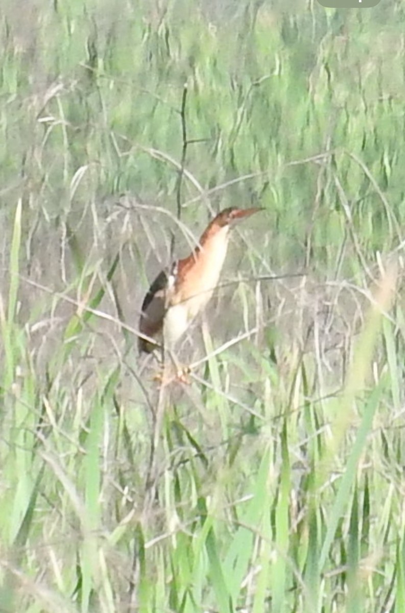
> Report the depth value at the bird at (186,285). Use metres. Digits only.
2.10
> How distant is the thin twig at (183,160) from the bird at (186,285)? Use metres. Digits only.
0.25
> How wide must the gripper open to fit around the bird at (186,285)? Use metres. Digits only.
0.08
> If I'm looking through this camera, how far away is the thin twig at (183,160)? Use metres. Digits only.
1.92
